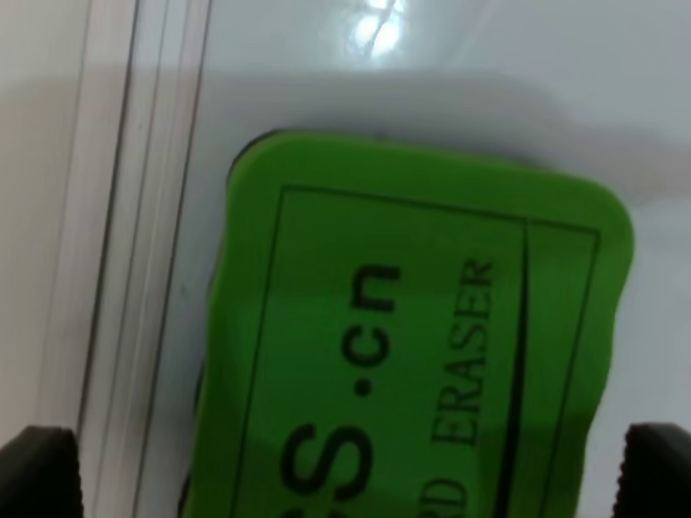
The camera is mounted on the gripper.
Estimate depth: the spot at pixel (x=408, y=482). No need to be exact.
0.12m
camera to the eraser located at (x=424, y=379) distance pls
No need to be exact.
0.12m
